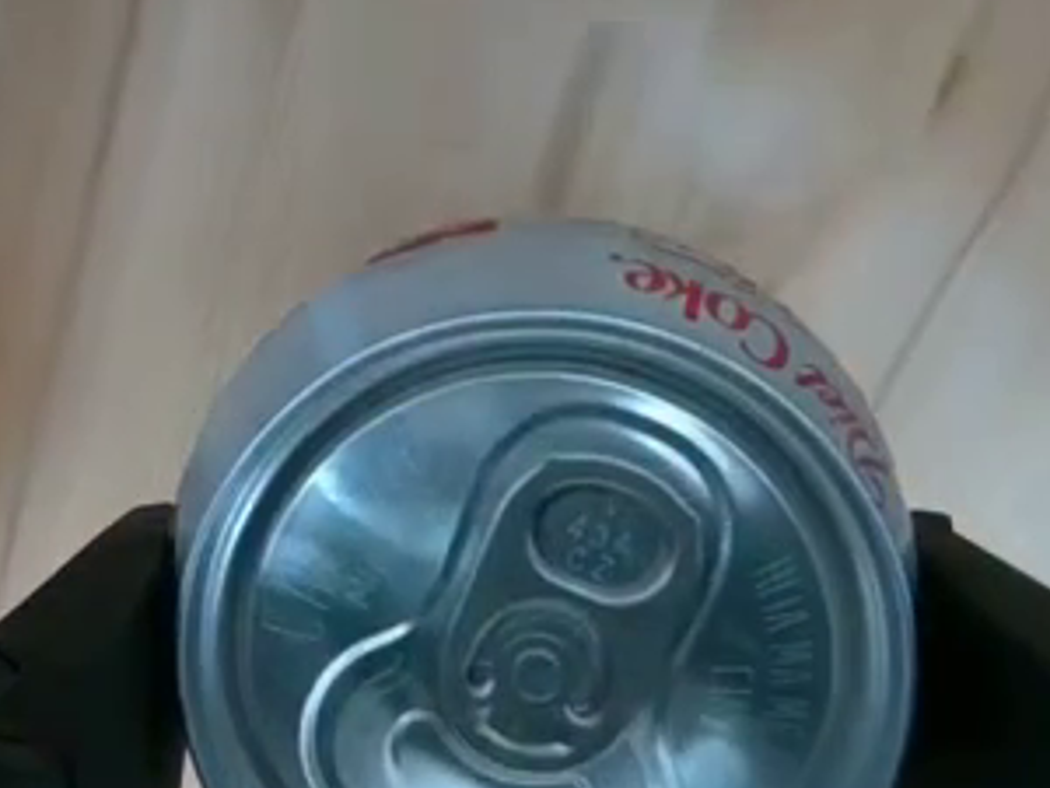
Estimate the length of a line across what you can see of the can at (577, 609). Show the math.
Actual size: about 5.5 cm
Edges: (183, 609), (911, 609)
Apparent size = 911 - 183 = 728 px
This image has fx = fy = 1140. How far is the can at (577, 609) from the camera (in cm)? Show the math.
Distance from the camera = focal length * actual size / apparent size = 1140 * 5.5 / 728 = 8.6 cm
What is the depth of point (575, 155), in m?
0.20
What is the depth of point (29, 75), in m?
0.20
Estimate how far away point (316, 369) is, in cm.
8.7
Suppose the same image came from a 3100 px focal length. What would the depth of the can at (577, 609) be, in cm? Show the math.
Distance from the camera = focal length * actual size / apparent size = 3100 * 5.5 / 728 = 23.4 cm
